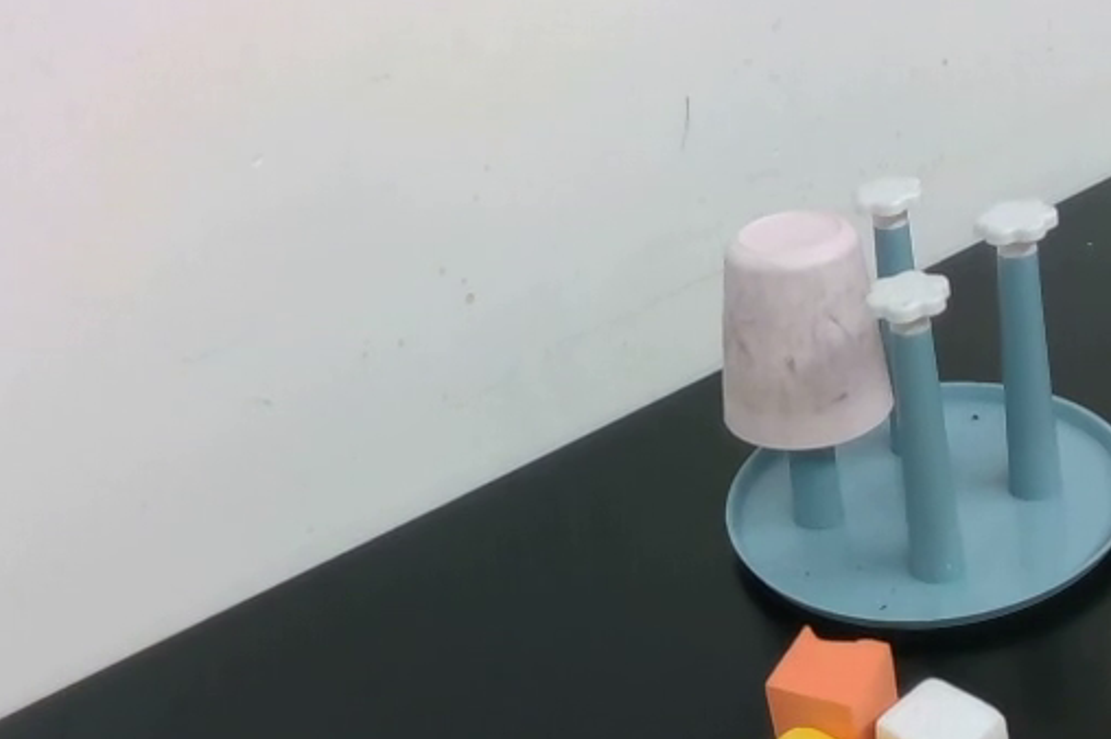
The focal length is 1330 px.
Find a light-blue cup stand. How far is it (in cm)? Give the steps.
Pixel: (873, 573)
Edges: (895, 383), (1089, 570)
Size in the image = sqrt((1089 - 895)^2 + (570 - 383)^2) = 269 px
Real size: about 11.9 cm
Depth = focal length * real size / size in the image = 1330 * 11.9 / 269 = 58.8 cm
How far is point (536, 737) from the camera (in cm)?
54.4
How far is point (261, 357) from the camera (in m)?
0.625
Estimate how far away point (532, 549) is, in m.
0.663
